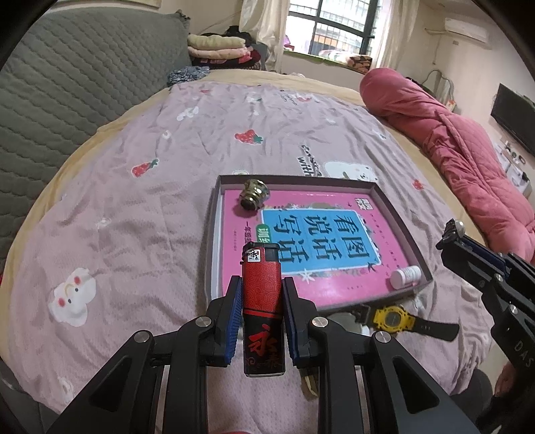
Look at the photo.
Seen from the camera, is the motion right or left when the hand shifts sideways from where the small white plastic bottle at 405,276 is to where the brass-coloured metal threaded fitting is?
left
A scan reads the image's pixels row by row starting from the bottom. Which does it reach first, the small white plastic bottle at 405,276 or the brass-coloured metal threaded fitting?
the small white plastic bottle
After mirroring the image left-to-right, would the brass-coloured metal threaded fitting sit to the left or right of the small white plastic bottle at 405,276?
right
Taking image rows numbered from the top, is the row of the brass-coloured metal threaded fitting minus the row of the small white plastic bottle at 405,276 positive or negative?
negative
